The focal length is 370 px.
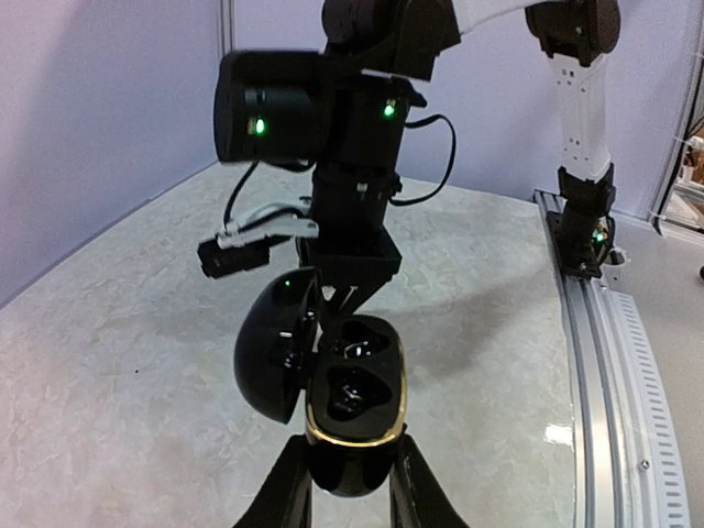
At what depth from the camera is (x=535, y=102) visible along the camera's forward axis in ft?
2.08

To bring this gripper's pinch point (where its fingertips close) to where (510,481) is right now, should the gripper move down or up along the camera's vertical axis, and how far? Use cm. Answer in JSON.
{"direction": "down", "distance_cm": 12.4}

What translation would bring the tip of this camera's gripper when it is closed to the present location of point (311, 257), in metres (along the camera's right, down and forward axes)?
(-0.025, -0.053, 0.153)

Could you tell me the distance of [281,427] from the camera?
28.9 cm

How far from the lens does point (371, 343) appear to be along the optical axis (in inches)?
3.74

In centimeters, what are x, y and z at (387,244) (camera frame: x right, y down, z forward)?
(2.8, -1.0, 27.1)

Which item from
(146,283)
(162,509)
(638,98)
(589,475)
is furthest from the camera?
(638,98)

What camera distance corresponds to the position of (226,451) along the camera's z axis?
264 millimetres

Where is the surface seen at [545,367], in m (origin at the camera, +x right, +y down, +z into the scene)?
(0.203, 0.113, 0.341)

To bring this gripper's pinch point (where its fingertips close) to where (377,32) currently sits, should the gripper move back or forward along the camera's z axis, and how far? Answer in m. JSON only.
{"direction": "forward", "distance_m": 0.088}

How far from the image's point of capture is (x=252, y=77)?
17.7 cm

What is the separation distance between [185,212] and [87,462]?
0.45 metres

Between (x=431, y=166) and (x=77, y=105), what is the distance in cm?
70.2

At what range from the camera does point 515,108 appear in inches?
25.80

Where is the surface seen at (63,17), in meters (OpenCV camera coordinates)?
(-0.441, -0.374, 0.376)

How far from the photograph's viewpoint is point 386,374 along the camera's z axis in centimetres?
8.5

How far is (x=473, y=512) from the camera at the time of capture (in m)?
0.23

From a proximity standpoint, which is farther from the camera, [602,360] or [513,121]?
[513,121]

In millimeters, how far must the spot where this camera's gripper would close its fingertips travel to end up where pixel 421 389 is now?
251

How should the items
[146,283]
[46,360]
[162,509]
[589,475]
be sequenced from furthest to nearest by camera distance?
[146,283], [46,360], [589,475], [162,509]

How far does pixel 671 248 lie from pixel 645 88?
32.1cm

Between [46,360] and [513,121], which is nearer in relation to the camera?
[46,360]

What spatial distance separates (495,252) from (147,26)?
73.5cm

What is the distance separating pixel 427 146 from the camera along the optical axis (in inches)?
30.14

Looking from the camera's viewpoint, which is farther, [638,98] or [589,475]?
[638,98]

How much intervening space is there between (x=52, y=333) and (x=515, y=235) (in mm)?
675

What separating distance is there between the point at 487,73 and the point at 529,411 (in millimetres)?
618
